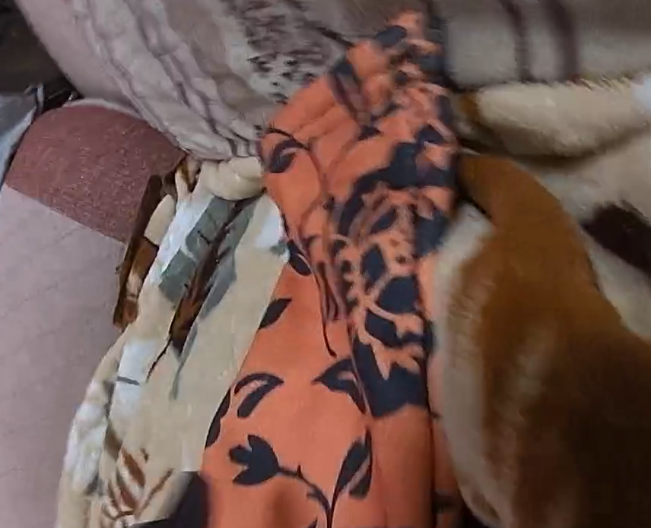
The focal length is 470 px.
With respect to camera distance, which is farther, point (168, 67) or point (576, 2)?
point (168, 67)

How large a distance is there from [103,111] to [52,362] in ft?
0.754

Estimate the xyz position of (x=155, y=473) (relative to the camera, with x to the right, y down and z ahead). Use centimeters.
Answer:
(-10.7, 12.8, 25.7)

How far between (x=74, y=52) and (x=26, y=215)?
0.570ft

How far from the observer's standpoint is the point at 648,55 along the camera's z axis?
0.082 metres

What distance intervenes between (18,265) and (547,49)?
0.420 meters

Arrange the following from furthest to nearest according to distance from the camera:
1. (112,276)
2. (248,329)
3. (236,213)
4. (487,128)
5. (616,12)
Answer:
(112,276) → (236,213) → (248,329) → (487,128) → (616,12)

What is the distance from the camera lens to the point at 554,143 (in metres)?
0.111

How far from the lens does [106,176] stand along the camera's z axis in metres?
0.360

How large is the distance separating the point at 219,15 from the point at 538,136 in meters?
0.144

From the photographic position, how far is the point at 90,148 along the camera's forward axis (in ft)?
1.202

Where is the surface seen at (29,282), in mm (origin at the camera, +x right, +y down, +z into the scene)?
(-260, 6, 353)

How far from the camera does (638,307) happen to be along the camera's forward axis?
87 mm

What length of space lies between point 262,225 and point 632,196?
0.635 ft

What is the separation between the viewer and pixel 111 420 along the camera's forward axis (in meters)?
0.343

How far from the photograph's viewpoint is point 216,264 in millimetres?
286

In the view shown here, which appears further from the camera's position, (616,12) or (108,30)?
(108,30)

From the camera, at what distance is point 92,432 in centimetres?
35.1

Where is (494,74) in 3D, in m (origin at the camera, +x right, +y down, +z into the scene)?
(0.048, -0.057, 0.123)

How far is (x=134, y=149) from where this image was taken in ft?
1.204

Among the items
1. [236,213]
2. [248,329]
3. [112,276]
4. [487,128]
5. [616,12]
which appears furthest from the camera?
[112,276]

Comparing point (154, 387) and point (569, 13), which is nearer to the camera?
point (569, 13)

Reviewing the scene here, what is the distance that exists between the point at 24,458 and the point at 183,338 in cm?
24.6
